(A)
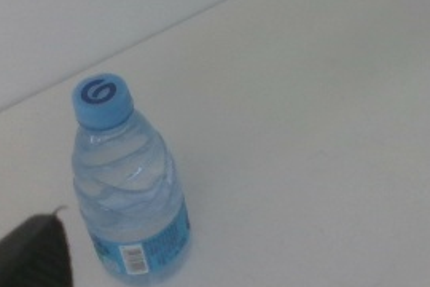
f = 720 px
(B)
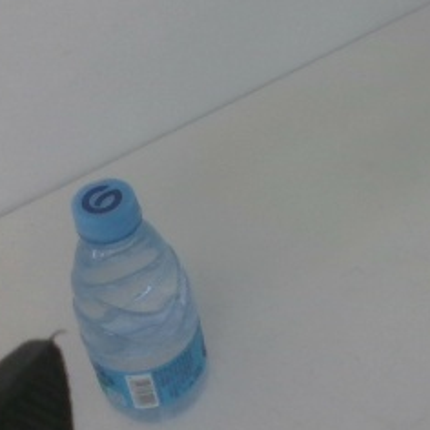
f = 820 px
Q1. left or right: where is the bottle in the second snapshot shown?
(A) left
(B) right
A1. (A) left

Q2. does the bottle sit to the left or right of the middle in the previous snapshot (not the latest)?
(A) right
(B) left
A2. (B) left

